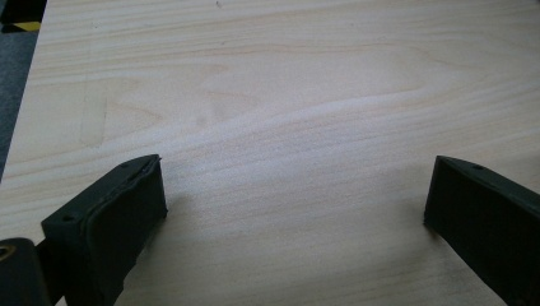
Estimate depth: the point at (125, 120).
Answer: ~0.116m
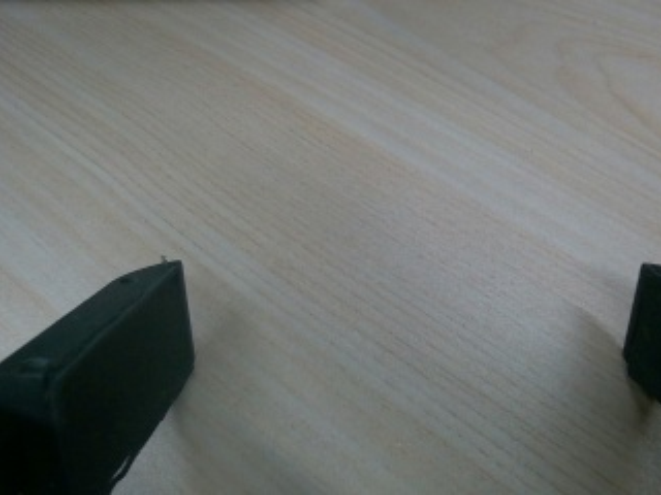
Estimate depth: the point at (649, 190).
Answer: ~0.110m
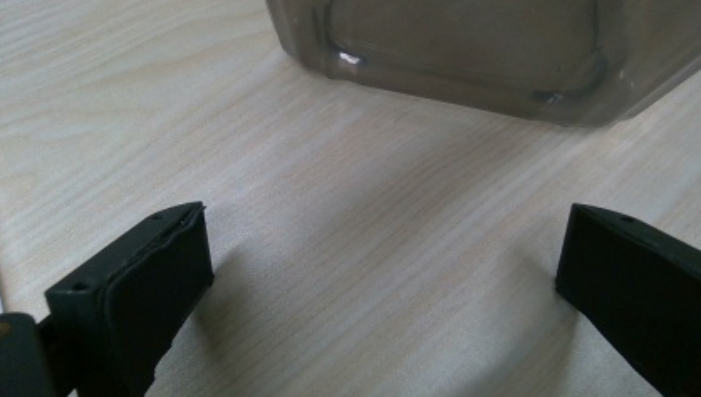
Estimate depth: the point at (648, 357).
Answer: ~0.069m
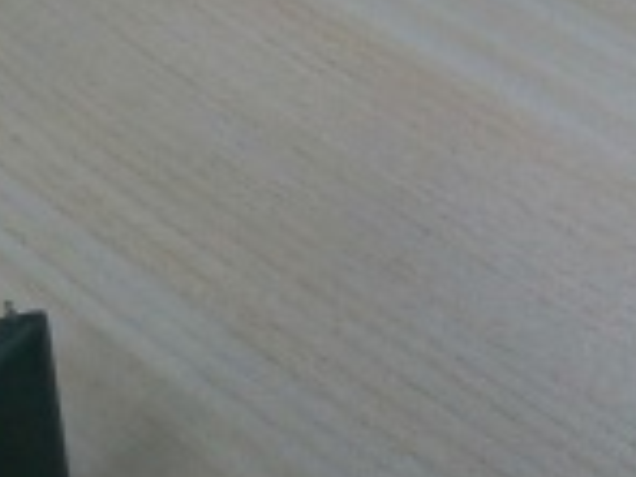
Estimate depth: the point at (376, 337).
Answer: ~0.106m
